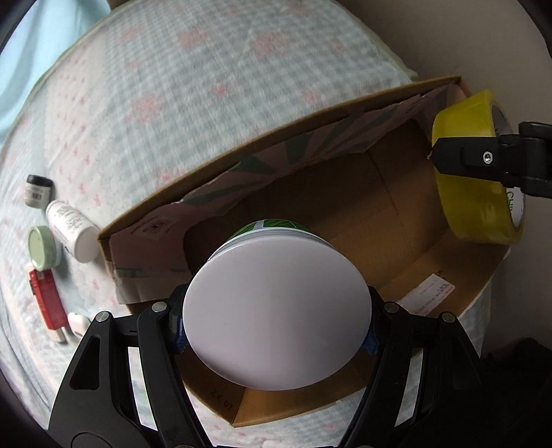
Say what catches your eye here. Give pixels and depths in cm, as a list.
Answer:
- bed [206, 85]: 20.1 cm
- open cardboard box [397, 220]: 19.9 cm

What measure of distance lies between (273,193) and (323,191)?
47mm

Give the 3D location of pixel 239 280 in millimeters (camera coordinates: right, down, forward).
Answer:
(-14, 25, 75)

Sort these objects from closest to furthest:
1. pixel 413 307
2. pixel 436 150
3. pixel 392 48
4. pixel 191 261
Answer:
pixel 436 150 < pixel 413 307 < pixel 191 261 < pixel 392 48

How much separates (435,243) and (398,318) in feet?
0.600

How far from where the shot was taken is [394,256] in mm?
198

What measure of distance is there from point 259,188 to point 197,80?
0.156 meters

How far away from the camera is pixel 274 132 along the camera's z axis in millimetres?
103

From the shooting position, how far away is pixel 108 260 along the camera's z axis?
0.099m

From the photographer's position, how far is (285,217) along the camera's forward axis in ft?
0.641

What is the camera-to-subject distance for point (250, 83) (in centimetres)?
20.4

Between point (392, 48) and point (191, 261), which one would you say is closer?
point (191, 261)

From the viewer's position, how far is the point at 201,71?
0.661 feet

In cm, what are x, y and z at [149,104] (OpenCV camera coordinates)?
(-15.1, -12.8, 19.8)

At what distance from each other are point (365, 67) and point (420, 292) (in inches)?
10.35

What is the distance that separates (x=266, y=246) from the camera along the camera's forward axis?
0.252 ft

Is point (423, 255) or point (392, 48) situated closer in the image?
point (423, 255)

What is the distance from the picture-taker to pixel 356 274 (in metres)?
0.076
